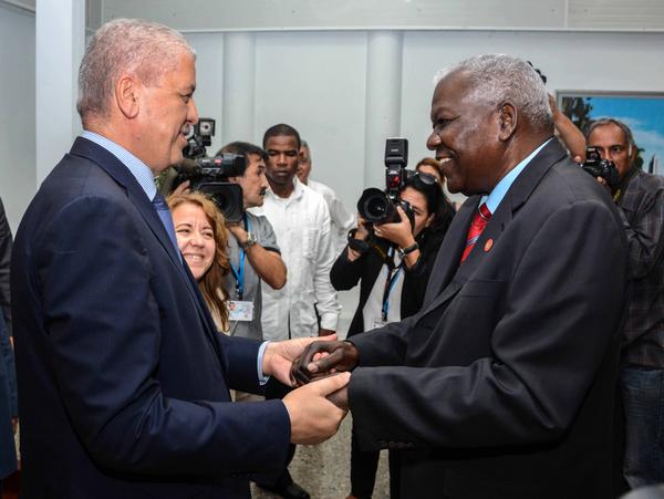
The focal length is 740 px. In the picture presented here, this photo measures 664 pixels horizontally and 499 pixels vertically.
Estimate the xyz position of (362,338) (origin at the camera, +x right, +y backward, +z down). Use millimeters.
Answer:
(87, -2094, 252)

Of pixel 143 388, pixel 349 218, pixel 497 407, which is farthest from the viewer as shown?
pixel 349 218

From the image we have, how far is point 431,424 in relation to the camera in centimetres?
148

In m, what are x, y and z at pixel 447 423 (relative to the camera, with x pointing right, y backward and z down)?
(0.23, -1.46, 0.34)

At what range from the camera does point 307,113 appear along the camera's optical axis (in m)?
6.43

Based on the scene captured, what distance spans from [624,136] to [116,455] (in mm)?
3017

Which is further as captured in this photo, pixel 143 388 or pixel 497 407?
pixel 497 407

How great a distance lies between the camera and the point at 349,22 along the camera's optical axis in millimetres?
6172

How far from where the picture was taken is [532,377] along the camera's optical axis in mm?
1395

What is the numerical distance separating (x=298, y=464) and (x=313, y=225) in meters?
1.36

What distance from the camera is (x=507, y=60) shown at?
5.58 ft

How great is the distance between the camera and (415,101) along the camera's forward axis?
20.7 feet

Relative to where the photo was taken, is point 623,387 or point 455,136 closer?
point 455,136

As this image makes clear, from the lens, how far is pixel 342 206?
550 centimetres

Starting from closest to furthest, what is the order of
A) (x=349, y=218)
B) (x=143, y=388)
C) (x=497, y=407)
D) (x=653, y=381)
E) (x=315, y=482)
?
(x=143, y=388), (x=497, y=407), (x=653, y=381), (x=315, y=482), (x=349, y=218)

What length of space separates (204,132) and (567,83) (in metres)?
3.67

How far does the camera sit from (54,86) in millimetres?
3148

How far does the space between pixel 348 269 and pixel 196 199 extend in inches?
36.8

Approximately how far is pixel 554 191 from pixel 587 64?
5119 mm

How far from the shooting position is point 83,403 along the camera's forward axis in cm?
118

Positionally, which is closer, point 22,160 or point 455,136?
point 455,136

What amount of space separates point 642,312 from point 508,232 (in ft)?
6.45

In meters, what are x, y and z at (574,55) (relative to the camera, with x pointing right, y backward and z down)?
(2.02, -6.13, -1.61)
